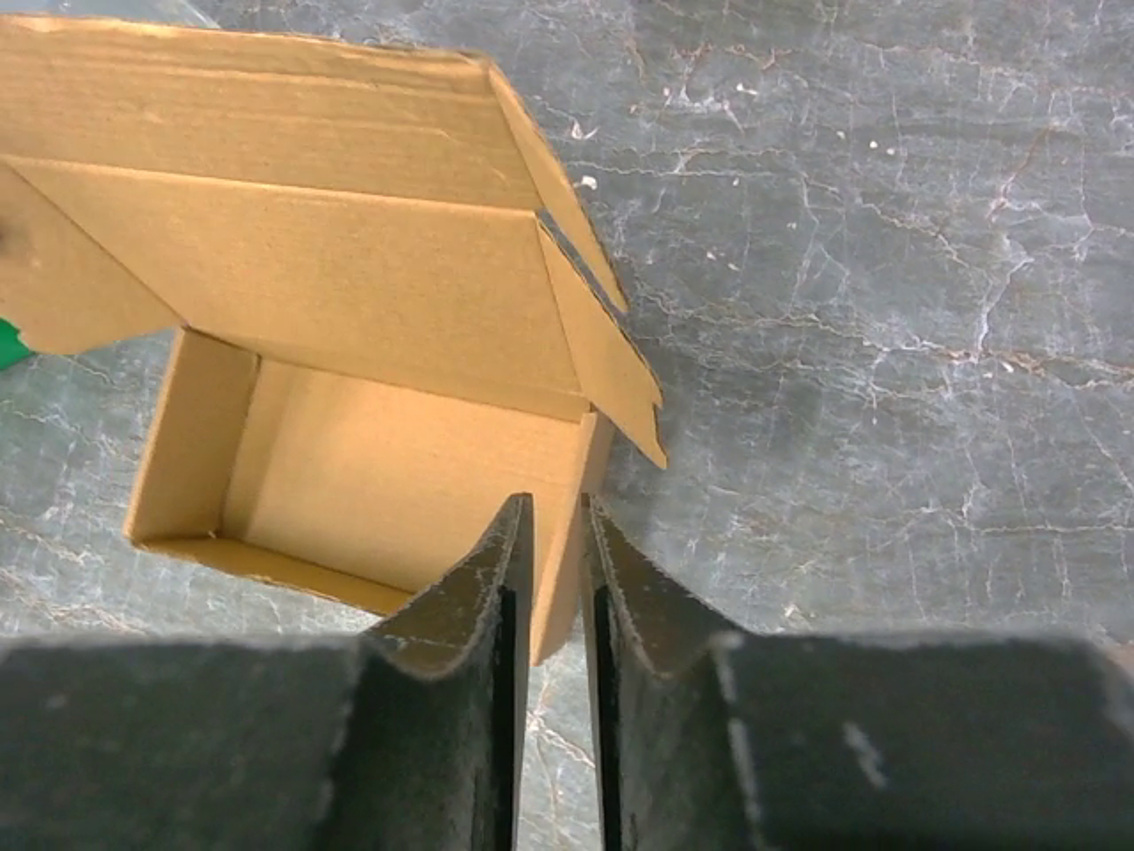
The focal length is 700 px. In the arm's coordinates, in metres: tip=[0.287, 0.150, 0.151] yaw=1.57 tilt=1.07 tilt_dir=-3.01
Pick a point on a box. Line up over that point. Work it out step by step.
Box: at (357, 231)
Where the gripper would land: (639, 525)
Gap right in the image ≈ -0.054 m
Gap up in the image ≈ 0.075 m
Image right, in the arm's axes = (cos(yaw), sin(yaw)) = (cos(1.57), sin(1.57)) = (0.001, 1.000)
Image up, in the arm's axes = (-sin(yaw), cos(yaw)) = (-1.000, 0.001)
Move = gap right × image right + gap up × image up = -0.054 × (0.001, 1.000) + 0.075 × (-1.000, 0.001) = (-0.075, -0.054) m
New position = tip + move = (0.287, 0.150) + (-0.075, -0.054) = (0.212, 0.096) m
Length of the move = √((-0.075)² + (-0.054)²) = 0.092 m
Already lined up (within 0.02 m)? 0.092 ≥ 0.02, so no
